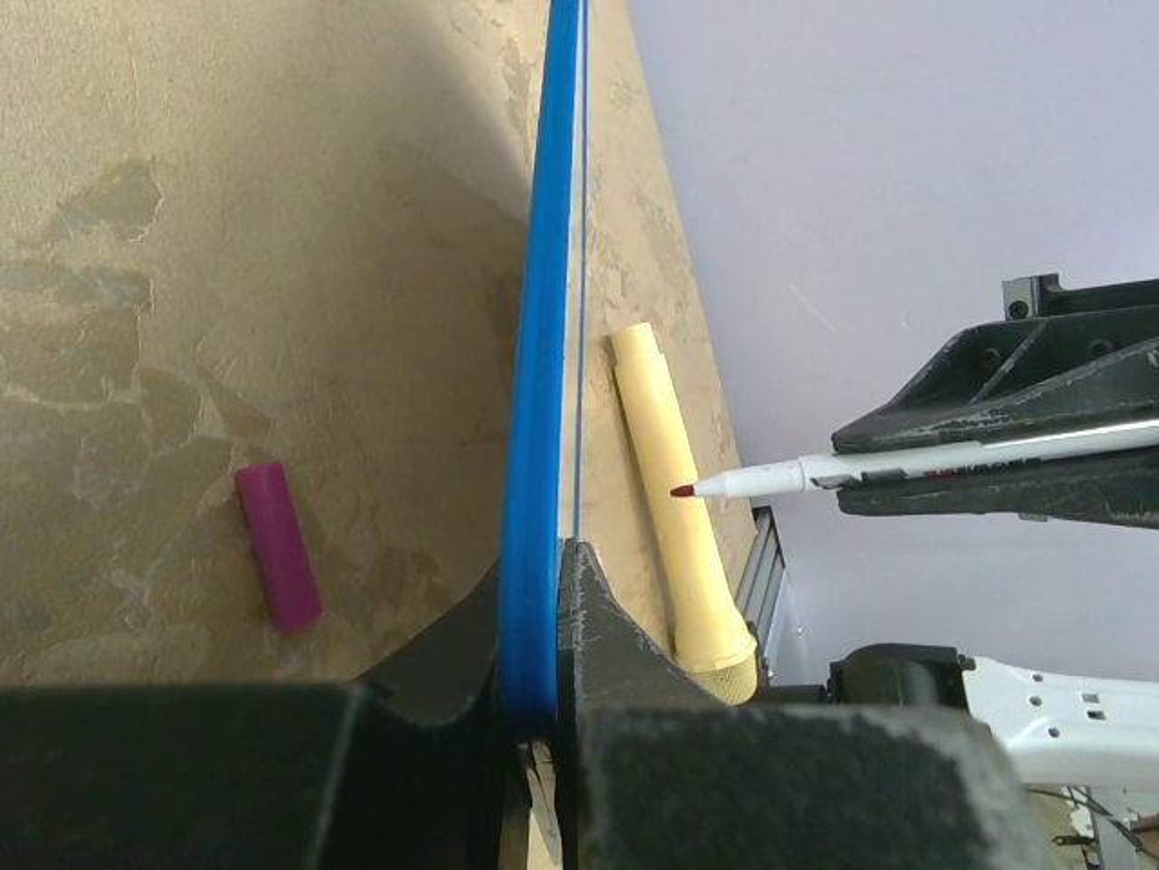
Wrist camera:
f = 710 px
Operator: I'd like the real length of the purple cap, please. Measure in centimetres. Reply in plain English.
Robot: Tip to tip, the purple cap measures about 4.1cm.
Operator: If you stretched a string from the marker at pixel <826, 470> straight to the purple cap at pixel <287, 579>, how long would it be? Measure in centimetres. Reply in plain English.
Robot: In the real scene, the marker at pixel <826, 470> and the purple cap at pixel <287, 579> are separated by 14.1cm, point to point.
